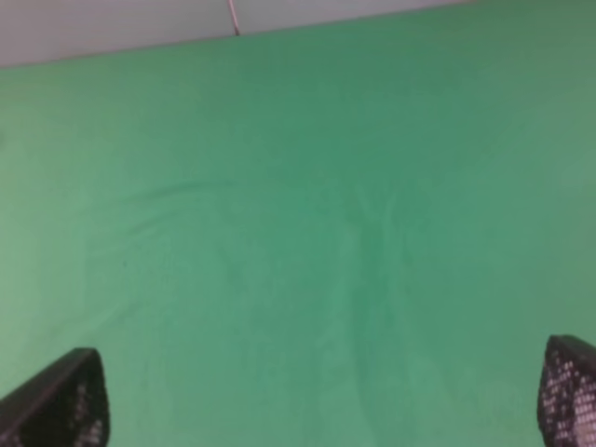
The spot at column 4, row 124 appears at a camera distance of 0.608 m.
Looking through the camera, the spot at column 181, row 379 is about 0.398 m away.
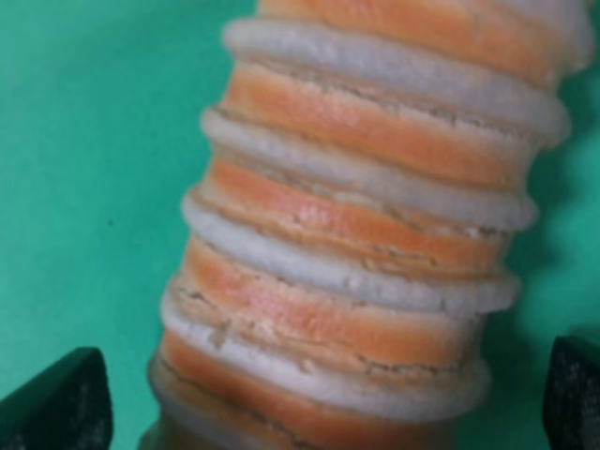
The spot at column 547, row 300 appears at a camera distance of 0.132 m.
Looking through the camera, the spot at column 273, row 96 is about 0.093 m away.
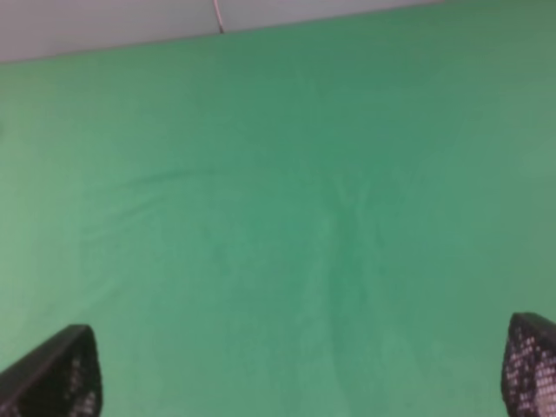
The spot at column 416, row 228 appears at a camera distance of 0.440 m.
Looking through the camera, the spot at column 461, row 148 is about 0.490 m away.
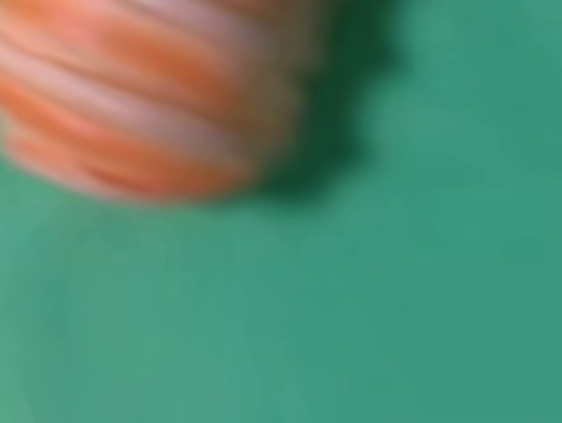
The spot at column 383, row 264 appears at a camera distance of 0.258 m.
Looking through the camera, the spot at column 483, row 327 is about 0.252 m away.
